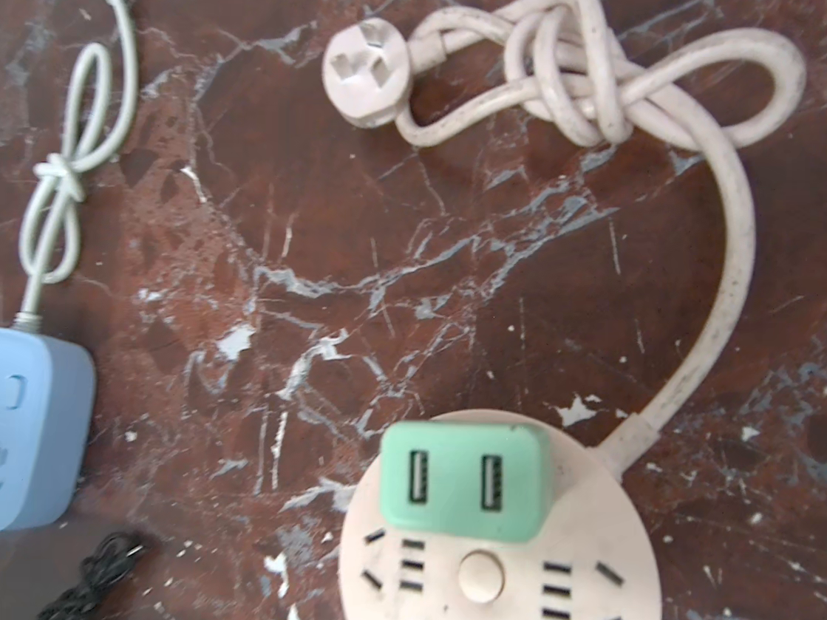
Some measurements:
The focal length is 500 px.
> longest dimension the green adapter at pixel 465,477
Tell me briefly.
Best guess, 0.041 meters.
